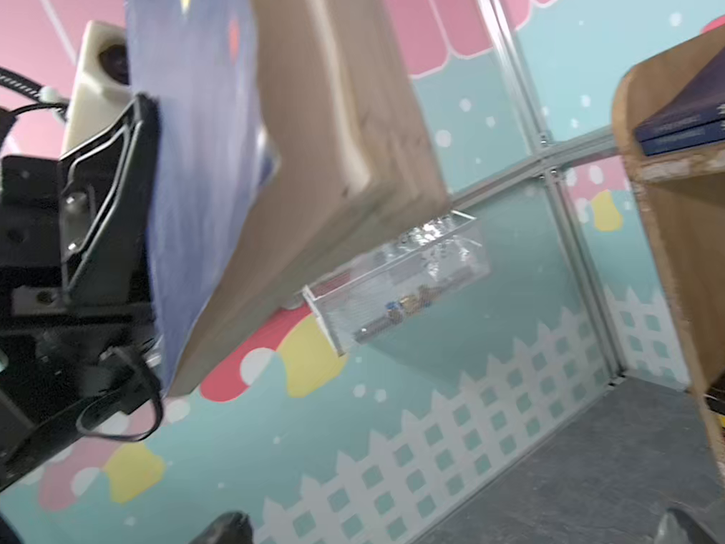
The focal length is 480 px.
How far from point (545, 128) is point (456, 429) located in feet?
1.753

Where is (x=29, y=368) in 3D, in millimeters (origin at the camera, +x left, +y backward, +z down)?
(185, -317, 52)

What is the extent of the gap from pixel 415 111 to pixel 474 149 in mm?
772

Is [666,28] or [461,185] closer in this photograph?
[666,28]

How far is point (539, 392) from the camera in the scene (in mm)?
875

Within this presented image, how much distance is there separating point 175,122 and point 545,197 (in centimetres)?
81.2

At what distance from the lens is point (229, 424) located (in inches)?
29.62

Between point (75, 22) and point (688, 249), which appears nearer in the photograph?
point (688, 249)

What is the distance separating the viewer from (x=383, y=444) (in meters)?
0.806

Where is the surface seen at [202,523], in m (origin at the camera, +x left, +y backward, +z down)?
(0.220, -0.747, 0.339)

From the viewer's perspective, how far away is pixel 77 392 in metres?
0.318

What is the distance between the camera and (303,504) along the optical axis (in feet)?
2.549

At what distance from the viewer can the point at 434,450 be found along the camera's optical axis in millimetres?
828

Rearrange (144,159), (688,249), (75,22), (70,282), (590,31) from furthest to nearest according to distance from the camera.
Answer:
(75,22), (590,31), (688,249), (70,282), (144,159)

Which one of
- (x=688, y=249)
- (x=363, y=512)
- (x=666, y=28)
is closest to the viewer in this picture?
(x=688, y=249)

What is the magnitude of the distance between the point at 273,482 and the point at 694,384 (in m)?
0.630

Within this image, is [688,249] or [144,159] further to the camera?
[688,249]

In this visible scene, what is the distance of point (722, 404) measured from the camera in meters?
0.278

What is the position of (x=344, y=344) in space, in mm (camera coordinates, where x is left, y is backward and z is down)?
(17, -648, 89)

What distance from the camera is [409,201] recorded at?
0.317ft

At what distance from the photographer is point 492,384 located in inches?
33.52

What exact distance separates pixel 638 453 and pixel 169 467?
67.5 cm

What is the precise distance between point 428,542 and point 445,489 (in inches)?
4.98
